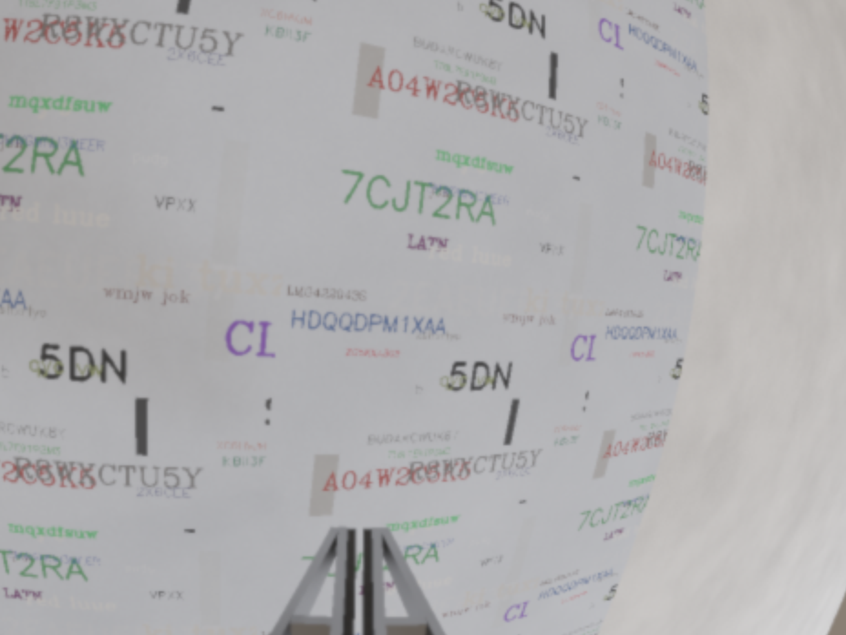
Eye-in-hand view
From the end effector fingertips to the sheet of paper at (274, 272) it is 5 cm.
From the end effector fingertips to pixel (649, 495) it is 12 cm.
From the end effector fingertips to pixel (358, 510) it is 3 cm.
